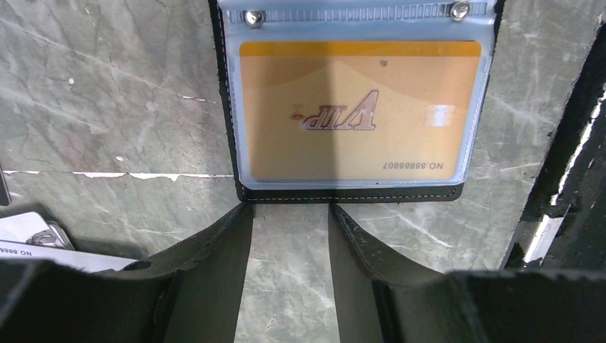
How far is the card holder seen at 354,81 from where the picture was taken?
The distance from the camera to the card holder seen at 354,81 comes out to 4 in.
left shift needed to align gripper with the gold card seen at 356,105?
Nope.
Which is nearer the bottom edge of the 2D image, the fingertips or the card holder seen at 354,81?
The fingertips are nearer the bottom of the 2D image than the card holder seen at 354,81.
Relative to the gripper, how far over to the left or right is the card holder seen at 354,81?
The lateral shift required before the jaws line up with the card holder seen at 354,81 is 1 in right.
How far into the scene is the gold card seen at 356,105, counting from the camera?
In this image, the depth of the gold card seen at 356,105 is roughly 5 in.
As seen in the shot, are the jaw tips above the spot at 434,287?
Yep.
